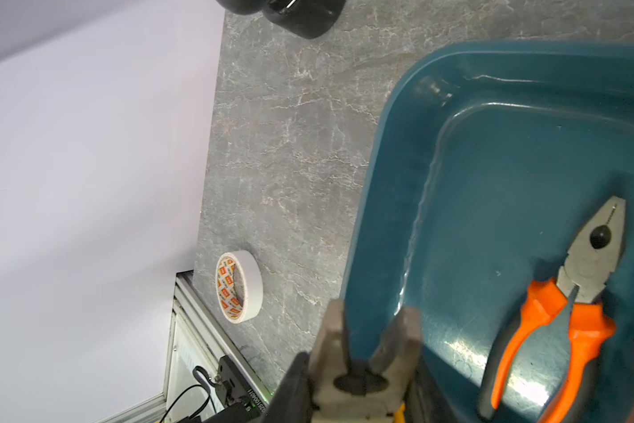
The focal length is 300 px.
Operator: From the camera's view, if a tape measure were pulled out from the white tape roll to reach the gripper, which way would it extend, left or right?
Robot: Right
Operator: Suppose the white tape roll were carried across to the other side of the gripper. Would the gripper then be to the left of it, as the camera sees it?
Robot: Yes
